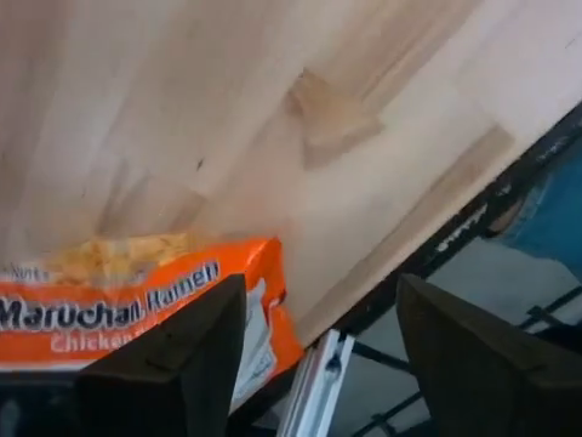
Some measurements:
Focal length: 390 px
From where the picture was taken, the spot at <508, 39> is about 132 mm away.
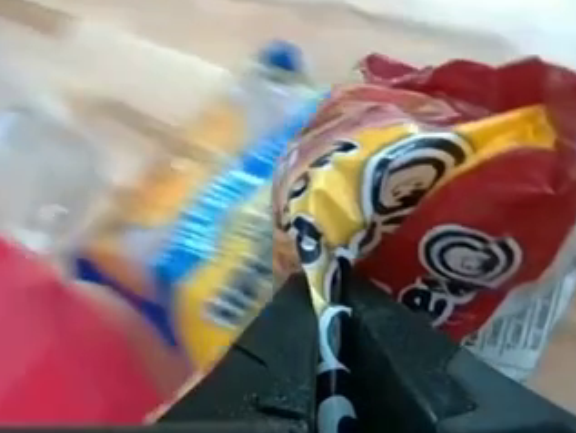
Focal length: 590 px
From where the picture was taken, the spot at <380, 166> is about 101 mm away.
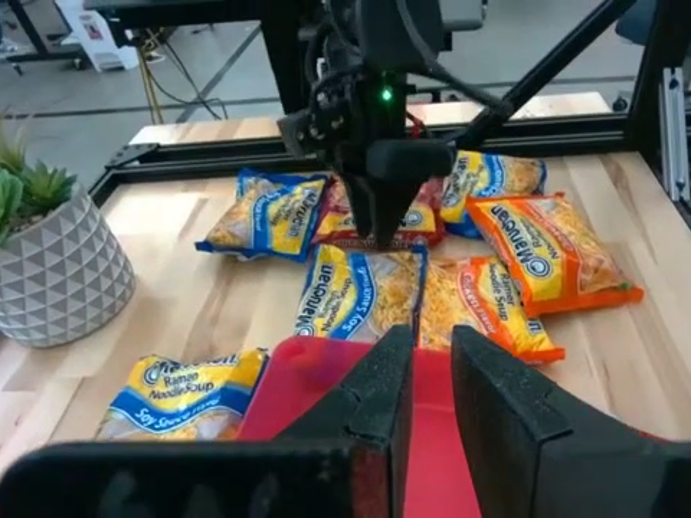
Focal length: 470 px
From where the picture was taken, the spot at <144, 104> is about 3191 mm away.
